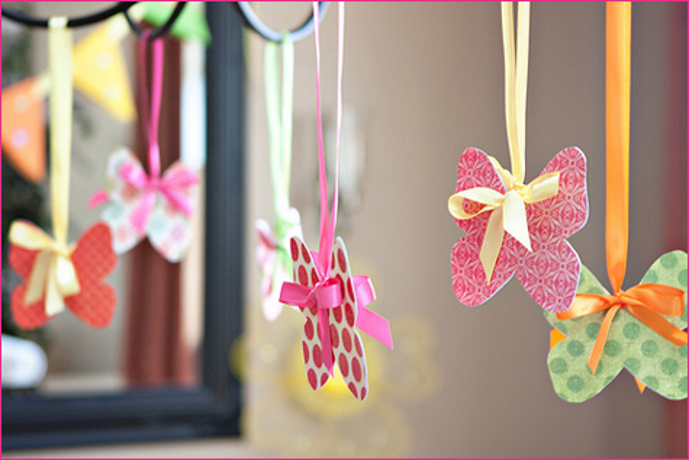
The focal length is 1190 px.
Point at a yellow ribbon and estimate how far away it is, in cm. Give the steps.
Position in the image: (29, 235)
Edge pixels: (47, 314), (64, 18)
Span in pixels = sqrt((64 - 47)^2 + (314 - 18)^2) = 296 px
Physical span: about 18.7 cm
Depth = focal length * physical span / span in pixels = 1190 * 18.7 / 296 = 75.2 cm
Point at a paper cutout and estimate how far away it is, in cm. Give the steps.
Position in the image: (543, 232)
Edge pixels: (480, 304), (566, 148)
Span in pixels = sqrt((566 - 480)^2 + (304 - 148)^2) = 178 px
Physical span: about 8.2 cm
Depth = focal length * physical span / span in pixels = 1190 * 8.2 / 178 = 54.8 cm
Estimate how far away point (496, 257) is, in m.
0.56
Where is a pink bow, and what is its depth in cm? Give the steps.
Position in the image: (334, 299)
Edge pixels: (283, 288), (390, 333)
Span in pixels = sqrt((390 - 283)^2 + (333 - 288)^2) = 116 px
Physical span: about 5.7 cm
Depth = focal length * physical span / span in pixels = 1190 * 5.7 / 116 = 58.5 cm
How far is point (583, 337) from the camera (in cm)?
55.9
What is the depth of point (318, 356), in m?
0.61
